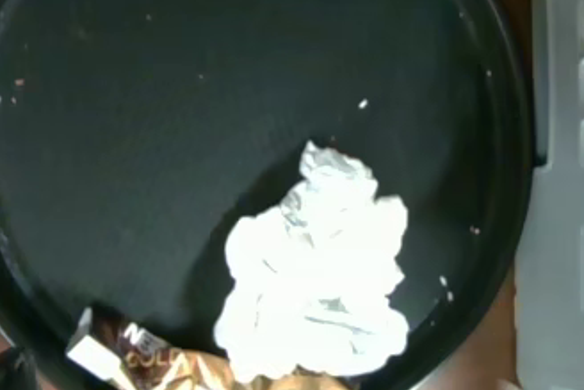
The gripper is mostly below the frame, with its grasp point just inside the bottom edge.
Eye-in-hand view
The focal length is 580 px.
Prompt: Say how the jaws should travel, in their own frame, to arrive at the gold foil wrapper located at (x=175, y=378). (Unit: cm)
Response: left: 8.1 centimetres, down: 16.5 centimetres, forward: 16.0 centimetres

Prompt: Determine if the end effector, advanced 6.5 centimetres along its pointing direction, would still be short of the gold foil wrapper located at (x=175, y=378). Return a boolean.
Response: true

